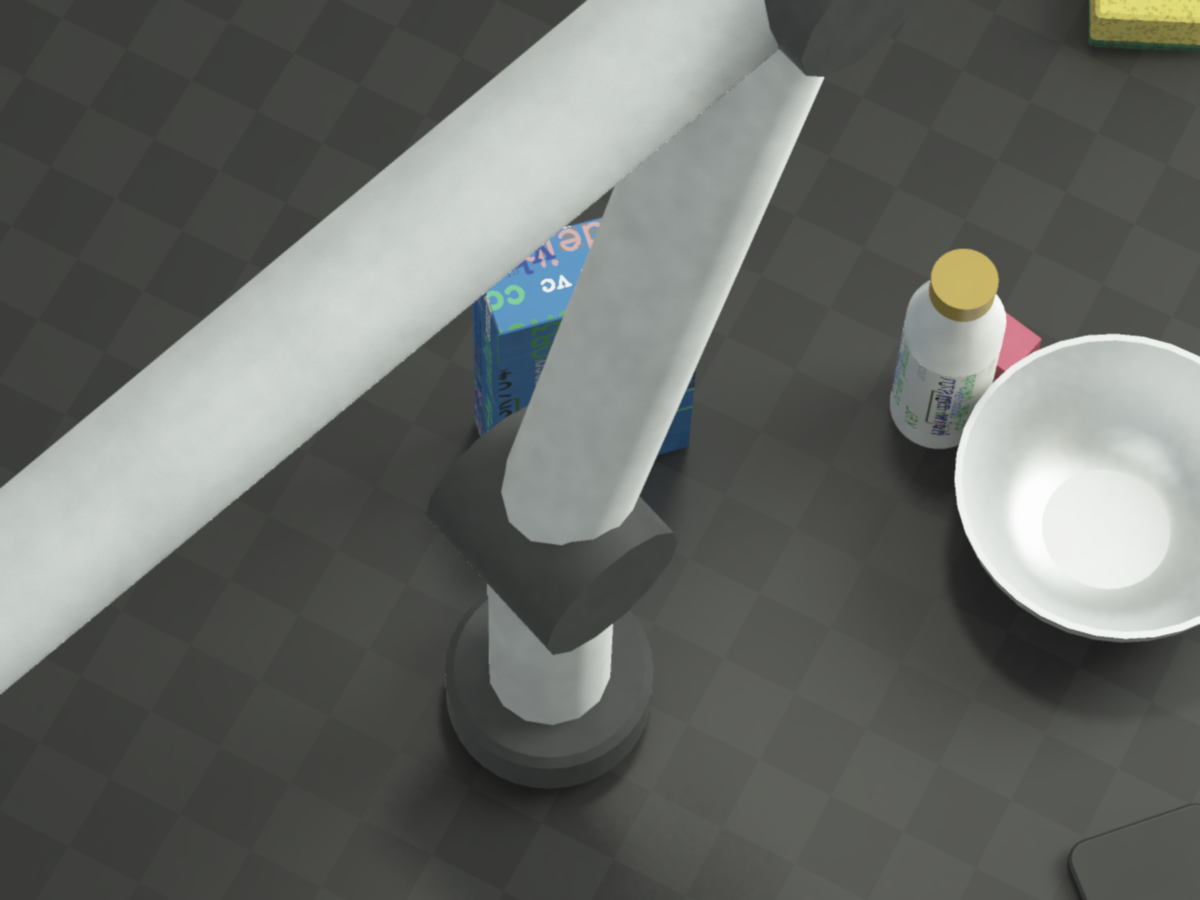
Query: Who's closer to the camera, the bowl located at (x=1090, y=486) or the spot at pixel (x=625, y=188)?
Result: Of the bowl located at (x=1090, y=486) and the spot at pixel (x=625, y=188), nearest the camera position is the spot at pixel (x=625, y=188).
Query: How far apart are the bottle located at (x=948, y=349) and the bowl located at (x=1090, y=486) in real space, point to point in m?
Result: The real-world distance between the bottle located at (x=948, y=349) and the bowl located at (x=1090, y=486) is approximately 0.13 m.
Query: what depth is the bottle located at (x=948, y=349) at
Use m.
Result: The z-distance from the camera to the bottle located at (x=948, y=349) is 1.93 m.
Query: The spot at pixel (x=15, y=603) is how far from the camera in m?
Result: The camera depth at the spot at pixel (x=15, y=603) is 1.47 m.
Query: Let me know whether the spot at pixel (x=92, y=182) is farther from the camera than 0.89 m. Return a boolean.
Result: true
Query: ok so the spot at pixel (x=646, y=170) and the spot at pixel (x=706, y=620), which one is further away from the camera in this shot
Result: Ranking the spot at pixel (x=646, y=170) and the spot at pixel (x=706, y=620) by depth, the farther comes out as the spot at pixel (x=706, y=620).
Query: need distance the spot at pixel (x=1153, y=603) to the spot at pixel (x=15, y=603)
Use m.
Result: The spot at pixel (x=1153, y=603) and the spot at pixel (x=15, y=603) sit about 0.68 m from each other.
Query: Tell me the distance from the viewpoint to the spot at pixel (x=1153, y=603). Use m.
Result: The camera sees the spot at pixel (x=1153, y=603) at a depth of 1.98 m.
